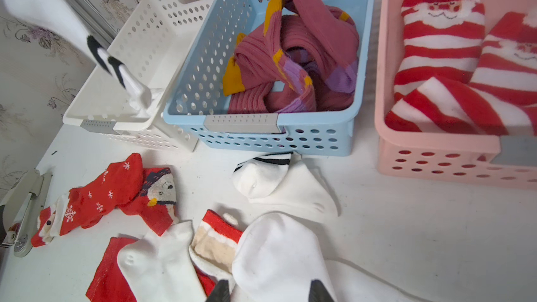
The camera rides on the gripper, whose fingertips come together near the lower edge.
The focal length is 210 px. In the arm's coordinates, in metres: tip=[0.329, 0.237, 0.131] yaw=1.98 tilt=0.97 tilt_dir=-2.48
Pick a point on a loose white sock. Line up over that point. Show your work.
Loose white sock: at (275, 241)
Where the gripper would land: (312, 288)
Offset right in the picture ≈ -0.033 m
Offset up in the picture ≈ 0.040 m
Picture right, in the arm's axes = (cos(yaw), sin(yaw)) = (cos(1.98), sin(1.98)) = (-0.398, 0.917)
Picture up, in the arm's axes = (-sin(yaw), cos(yaw)) = (-0.917, -0.398)
Move = offset right · picture right + offset up · picture up = -0.033 · (-0.398, 0.917) + 0.040 · (-0.917, -0.398) = (-0.024, -0.046) m
New position = tip + move = (0.329, 0.237) + (-0.024, -0.046) = (0.305, 0.191) m
Distance to move = √((-0.024)² + (-0.046)²) = 0.052 m
Lined up to begin with (within 0.02 m)? 0.052 ≥ 0.02, so no
